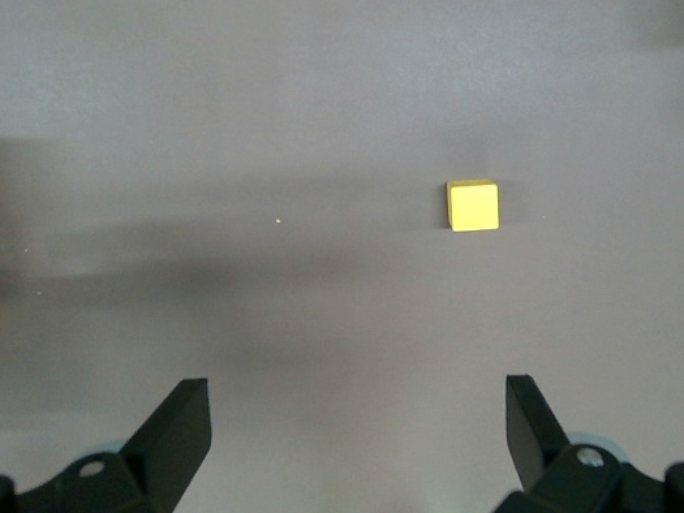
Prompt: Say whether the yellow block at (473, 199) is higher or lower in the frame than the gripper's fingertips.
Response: The yellow block at (473, 199) is higher in the frame.

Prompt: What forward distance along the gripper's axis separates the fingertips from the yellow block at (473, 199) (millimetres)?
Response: The yellow block at (473, 199) is 383 millimetres ahead.

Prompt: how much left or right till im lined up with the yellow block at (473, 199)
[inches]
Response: 4.0 inches to the right or so.

